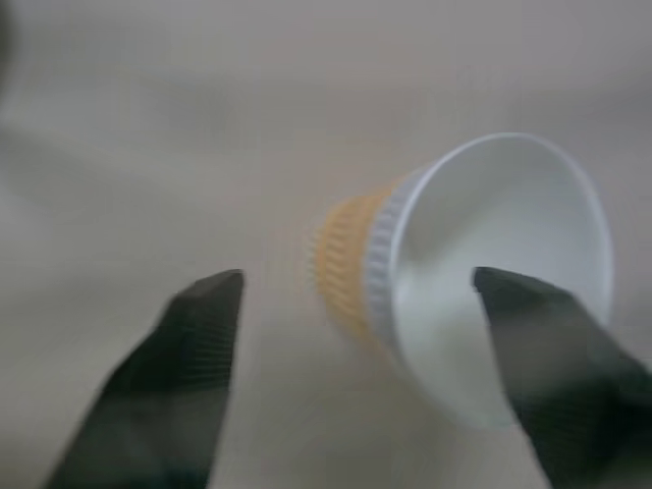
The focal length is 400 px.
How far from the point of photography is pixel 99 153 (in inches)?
5.67

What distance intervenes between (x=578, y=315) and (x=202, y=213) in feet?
0.42

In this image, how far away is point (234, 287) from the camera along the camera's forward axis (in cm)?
9.7

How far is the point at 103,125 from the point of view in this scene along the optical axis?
0.14 metres

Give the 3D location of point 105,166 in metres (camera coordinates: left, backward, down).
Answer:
(0.078, -0.145, -0.029)

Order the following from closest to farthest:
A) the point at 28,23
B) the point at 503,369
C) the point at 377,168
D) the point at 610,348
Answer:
the point at 610,348 < the point at 503,369 < the point at 28,23 < the point at 377,168

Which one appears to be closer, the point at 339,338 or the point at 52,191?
the point at 52,191

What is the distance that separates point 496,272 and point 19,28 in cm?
16.7

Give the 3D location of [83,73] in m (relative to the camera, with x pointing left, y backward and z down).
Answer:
(0.084, -0.141, -0.061)

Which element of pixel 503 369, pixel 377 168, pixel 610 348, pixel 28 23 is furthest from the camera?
pixel 377 168

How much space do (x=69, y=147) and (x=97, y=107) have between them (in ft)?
0.06

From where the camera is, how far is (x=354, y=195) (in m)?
0.18

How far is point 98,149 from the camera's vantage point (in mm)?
144

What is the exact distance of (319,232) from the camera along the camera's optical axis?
0.17 m

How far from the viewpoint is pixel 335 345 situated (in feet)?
0.57

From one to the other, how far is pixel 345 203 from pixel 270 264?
0.04 metres

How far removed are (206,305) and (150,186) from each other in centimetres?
9.1

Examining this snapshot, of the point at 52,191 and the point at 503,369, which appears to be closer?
the point at 503,369

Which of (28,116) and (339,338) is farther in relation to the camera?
(339,338)

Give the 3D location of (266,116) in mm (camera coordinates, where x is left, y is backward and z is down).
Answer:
(22, -166, -54)

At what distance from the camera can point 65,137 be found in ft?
0.46

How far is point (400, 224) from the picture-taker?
0.10 metres
